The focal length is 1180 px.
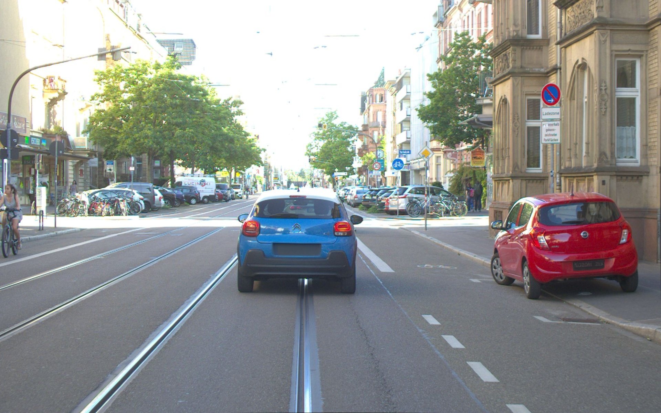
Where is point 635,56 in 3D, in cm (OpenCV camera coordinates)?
(592, -279, 2272)

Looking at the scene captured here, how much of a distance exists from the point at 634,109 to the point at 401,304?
38.7 feet

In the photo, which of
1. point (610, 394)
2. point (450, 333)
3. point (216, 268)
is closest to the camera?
point (610, 394)

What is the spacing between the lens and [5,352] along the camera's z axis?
426 inches

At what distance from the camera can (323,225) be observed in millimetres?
16101

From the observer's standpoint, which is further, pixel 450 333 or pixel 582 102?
pixel 582 102

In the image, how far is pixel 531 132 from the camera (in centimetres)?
3208

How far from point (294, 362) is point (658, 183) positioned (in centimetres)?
1426

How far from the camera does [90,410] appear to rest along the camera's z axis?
8.06m

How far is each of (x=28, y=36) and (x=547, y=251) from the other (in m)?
30.1

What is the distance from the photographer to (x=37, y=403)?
26.9 feet

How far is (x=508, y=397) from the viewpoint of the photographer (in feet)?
28.6

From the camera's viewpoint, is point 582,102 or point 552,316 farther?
point 582,102

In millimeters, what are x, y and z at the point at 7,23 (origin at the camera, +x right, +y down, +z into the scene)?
(-10796, -5967, 39717)

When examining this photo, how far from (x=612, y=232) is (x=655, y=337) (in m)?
3.95

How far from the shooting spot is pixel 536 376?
978 centimetres

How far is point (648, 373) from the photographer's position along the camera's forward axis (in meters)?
10.3

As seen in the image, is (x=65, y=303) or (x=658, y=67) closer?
(x=65, y=303)

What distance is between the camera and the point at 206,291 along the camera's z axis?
17082 mm

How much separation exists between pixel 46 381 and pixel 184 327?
12.9ft

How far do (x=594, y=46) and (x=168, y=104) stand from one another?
178ft

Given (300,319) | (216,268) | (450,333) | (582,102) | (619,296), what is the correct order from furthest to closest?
(582,102) > (216,268) > (619,296) > (300,319) > (450,333)

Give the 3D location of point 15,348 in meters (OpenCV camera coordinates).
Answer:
(-2.95, 1.37, 11.14)
